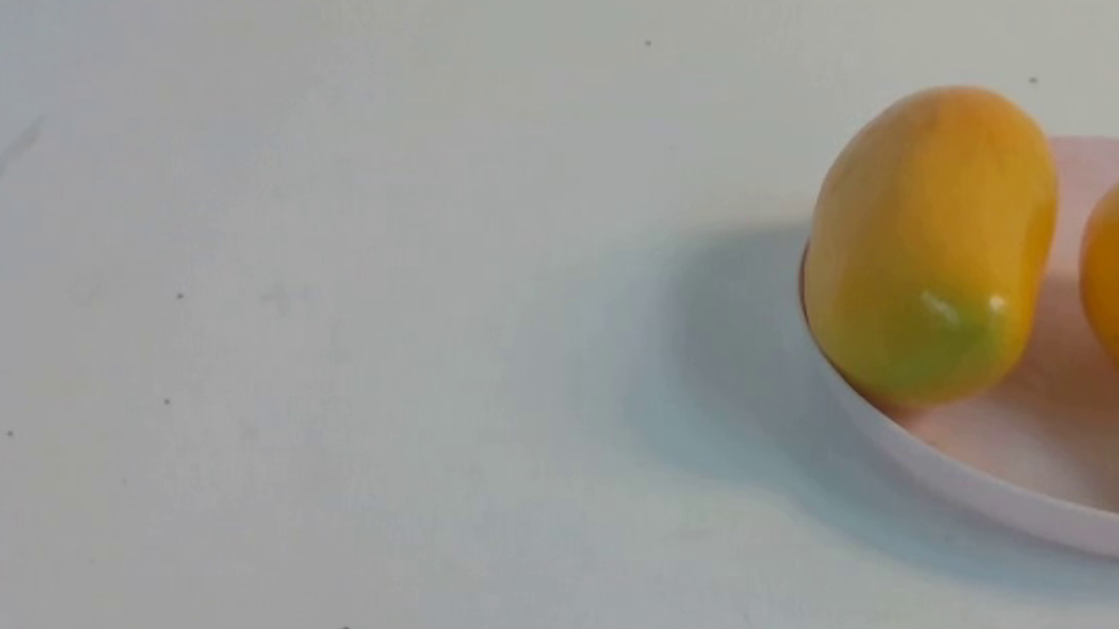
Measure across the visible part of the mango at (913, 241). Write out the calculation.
True size: about 5.9 cm
Opposite edges: (813, 218), (1041, 271)
Apparent size = sqrt((1041 - 813)^2 + (271 - 218)^2) = 234 px
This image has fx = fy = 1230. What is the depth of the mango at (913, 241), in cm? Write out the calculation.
Distance = focal length * true size / apparent size = 1230 * 5.9 / 234 = 31.0 cm
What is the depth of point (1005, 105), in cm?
32.3
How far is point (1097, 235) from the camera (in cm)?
31.2
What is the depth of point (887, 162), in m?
0.31
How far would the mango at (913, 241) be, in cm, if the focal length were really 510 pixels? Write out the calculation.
Distance = focal length * true size / apparent size = 510 * 5.9 / 234 = 12.9 cm
